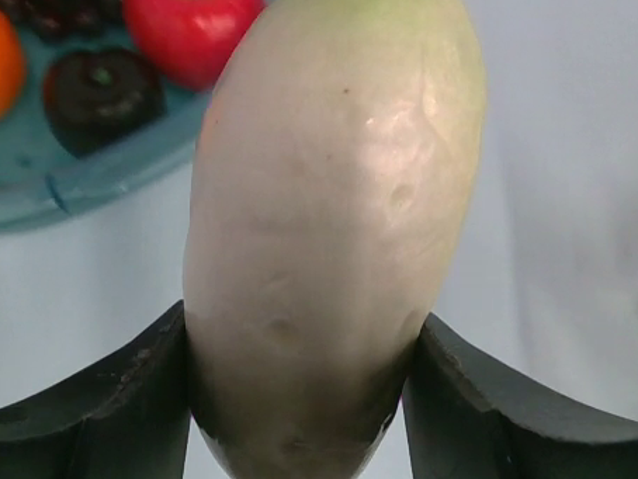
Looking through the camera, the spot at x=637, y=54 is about 39.1 cm away.
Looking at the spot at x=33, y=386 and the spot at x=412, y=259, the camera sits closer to the spot at x=412, y=259.
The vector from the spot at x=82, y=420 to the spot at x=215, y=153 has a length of 5.5 cm.
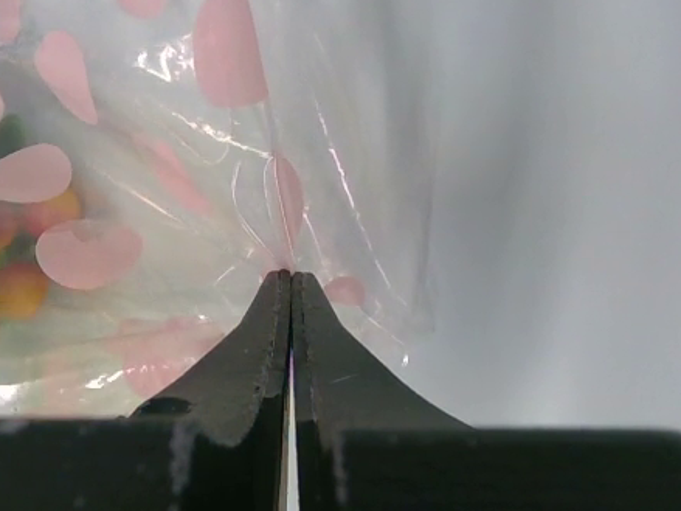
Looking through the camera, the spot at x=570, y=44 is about 19.5 cm away.
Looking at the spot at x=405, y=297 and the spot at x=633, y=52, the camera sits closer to the spot at x=633, y=52.
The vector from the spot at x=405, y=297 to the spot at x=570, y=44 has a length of 10.2 cm.
